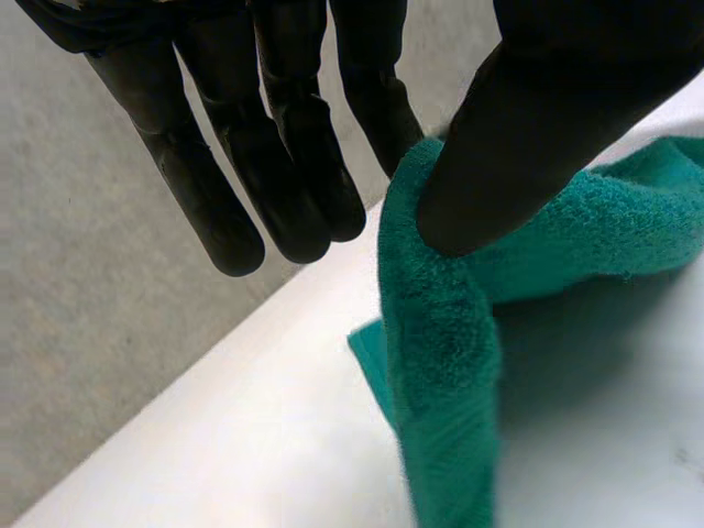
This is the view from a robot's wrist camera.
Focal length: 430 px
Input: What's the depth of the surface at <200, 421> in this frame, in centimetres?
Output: The camera is separated from the surface at <200, 421> by 57.5cm.
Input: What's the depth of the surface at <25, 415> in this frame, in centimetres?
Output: The camera is separated from the surface at <25, 415> by 60.8cm.
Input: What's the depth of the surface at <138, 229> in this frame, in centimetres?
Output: The camera is separated from the surface at <138, 229> by 67.5cm.
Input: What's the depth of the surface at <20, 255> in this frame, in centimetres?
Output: The camera is separated from the surface at <20, 255> by 59.4cm.
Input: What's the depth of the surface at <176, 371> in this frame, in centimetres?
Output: The camera is separated from the surface at <176, 371> by 71.6cm.
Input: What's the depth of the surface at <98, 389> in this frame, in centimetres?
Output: The camera is separated from the surface at <98, 389> by 65.5cm.
